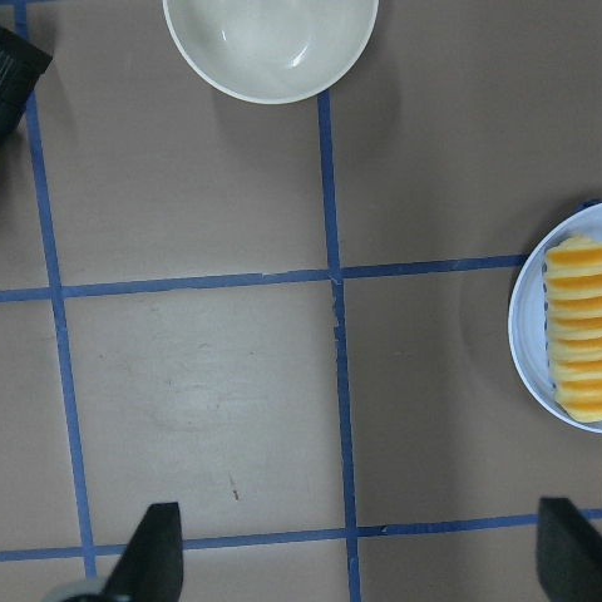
The bread seen at (588,327): left or right of the hand?
Answer: right
Tell me the distance from the camera to the bread seen at (588,327). Answer in centimeters. A rough figure will do.
Answer: 46
